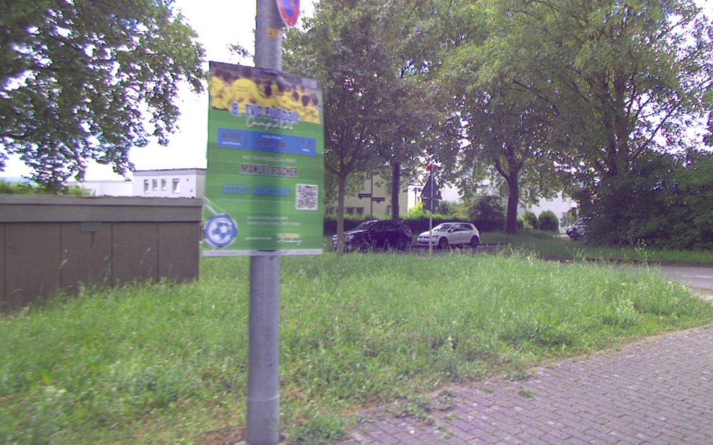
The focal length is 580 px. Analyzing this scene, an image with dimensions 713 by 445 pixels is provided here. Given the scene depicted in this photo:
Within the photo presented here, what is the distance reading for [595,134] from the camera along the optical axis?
72.5ft

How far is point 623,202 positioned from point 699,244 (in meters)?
4.60

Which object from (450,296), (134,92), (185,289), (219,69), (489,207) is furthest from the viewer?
(489,207)

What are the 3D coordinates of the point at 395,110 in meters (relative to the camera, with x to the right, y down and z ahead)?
(0.92, -2.52, 13.45)

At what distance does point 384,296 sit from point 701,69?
83.6 ft

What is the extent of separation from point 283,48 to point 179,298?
4.96 m

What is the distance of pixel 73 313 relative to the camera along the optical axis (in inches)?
244

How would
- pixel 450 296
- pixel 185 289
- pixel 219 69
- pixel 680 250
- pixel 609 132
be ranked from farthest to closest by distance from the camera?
pixel 609 132 → pixel 680 250 → pixel 185 289 → pixel 450 296 → pixel 219 69

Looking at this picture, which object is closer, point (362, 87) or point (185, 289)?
point (185, 289)

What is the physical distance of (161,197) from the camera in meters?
51.6

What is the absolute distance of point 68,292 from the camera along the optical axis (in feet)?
21.1

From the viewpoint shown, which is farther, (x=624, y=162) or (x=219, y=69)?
(x=624, y=162)

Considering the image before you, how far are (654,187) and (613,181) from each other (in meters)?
2.15

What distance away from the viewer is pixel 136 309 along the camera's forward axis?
21.9 ft

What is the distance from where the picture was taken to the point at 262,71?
3.22 meters

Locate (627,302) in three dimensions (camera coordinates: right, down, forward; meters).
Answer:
(3.40, 0.97, 7.04)

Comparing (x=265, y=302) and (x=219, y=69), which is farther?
(x=265, y=302)

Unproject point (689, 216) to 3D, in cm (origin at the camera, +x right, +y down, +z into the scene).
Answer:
(1420, -21, 2362)

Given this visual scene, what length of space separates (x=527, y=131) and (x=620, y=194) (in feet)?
16.2

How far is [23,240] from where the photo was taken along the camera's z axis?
25.9 ft

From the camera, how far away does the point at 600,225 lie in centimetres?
2558

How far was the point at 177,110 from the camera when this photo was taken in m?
27.3

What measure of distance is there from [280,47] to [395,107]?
1058 cm
